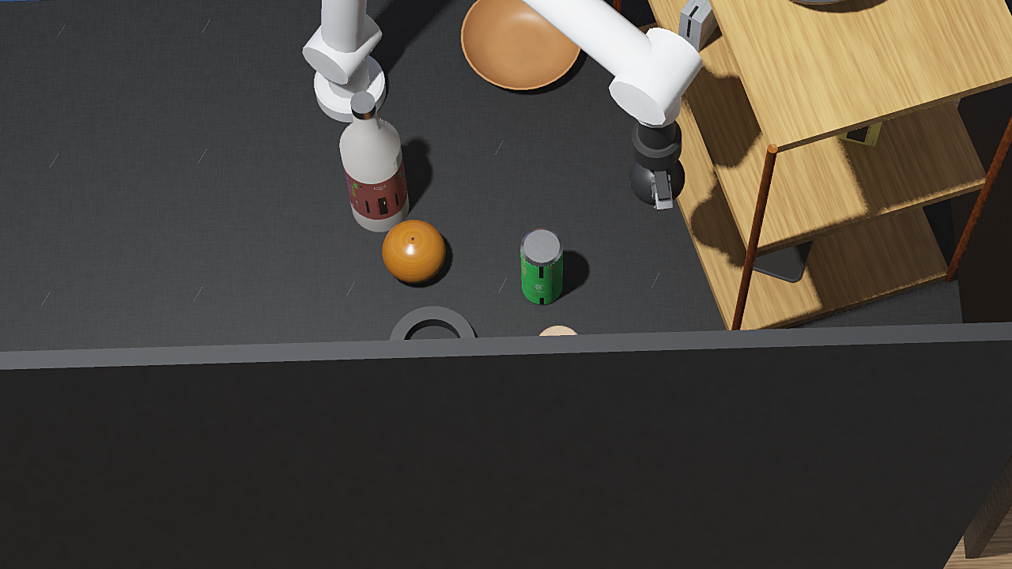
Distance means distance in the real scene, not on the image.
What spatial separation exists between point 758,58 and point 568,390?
1.351ft

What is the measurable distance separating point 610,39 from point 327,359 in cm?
46.2

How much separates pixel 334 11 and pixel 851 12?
2.239ft

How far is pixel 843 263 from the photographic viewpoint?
293.8 centimetres

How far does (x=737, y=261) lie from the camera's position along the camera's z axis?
2.942 metres

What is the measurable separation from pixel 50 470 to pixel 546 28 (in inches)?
36.38

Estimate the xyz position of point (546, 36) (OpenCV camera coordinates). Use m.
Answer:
(0.056, -0.338, 3.087)

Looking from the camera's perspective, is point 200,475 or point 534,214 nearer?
point 200,475

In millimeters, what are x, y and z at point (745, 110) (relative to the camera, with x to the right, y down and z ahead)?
(287, -209, 2711)

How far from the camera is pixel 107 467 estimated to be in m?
2.665

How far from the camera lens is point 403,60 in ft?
10.113

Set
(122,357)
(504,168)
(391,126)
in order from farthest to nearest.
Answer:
(504,168), (391,126), (122,357)

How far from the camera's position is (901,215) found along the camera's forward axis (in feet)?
9.719

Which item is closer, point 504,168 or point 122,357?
point 122,357

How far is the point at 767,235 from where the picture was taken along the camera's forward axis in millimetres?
2648

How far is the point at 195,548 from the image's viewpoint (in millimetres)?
2993

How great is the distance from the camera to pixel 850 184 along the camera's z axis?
8.763 ft

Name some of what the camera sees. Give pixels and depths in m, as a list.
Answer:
- bottle [373, 167]: 2.809 m
